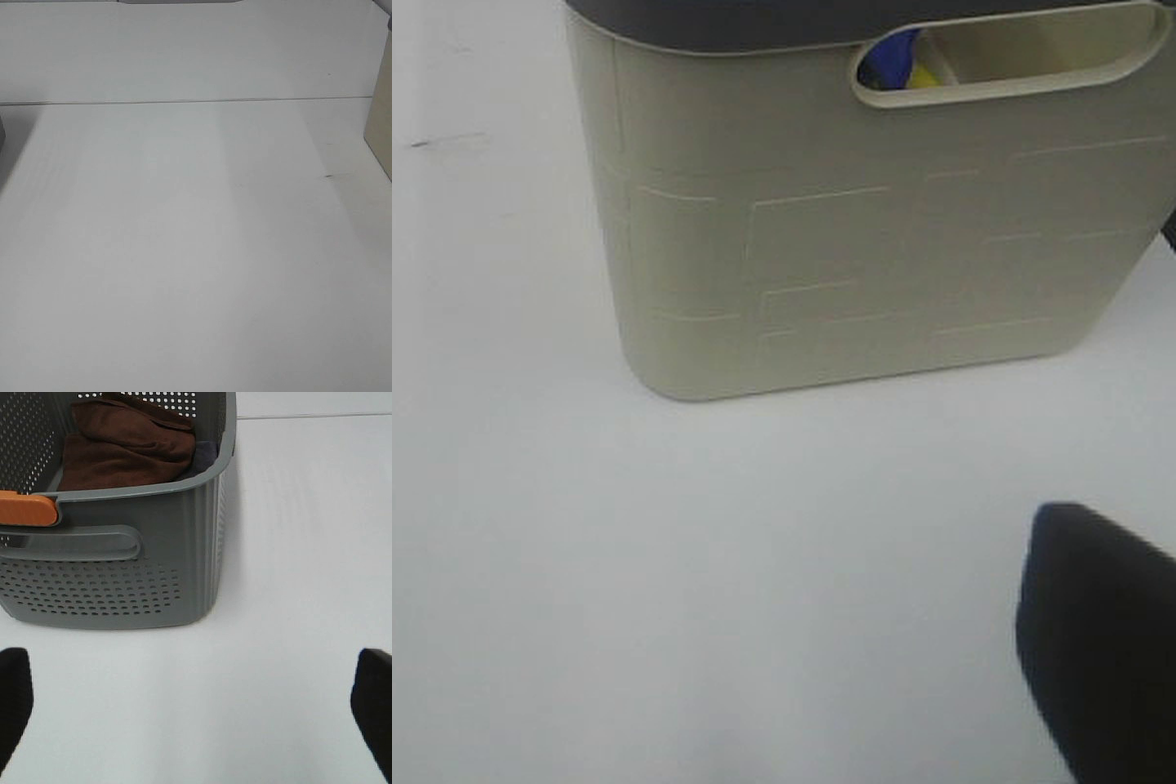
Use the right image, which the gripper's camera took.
1. Is the beige basket at (x=881, y=219) inside 0.1m of the manipulator's finger tips? (Y/N)
N.
